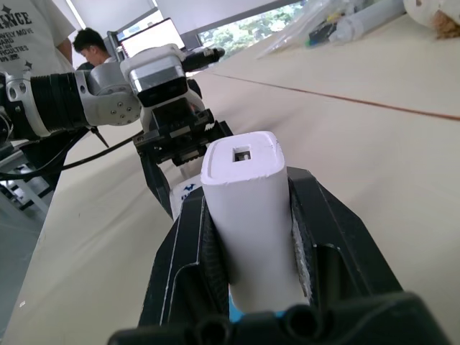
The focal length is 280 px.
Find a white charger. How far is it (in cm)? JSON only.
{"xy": [251, 216], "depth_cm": 7.0}
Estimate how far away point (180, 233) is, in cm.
6.7
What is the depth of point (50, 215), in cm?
38.0
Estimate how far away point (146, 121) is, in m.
0.257
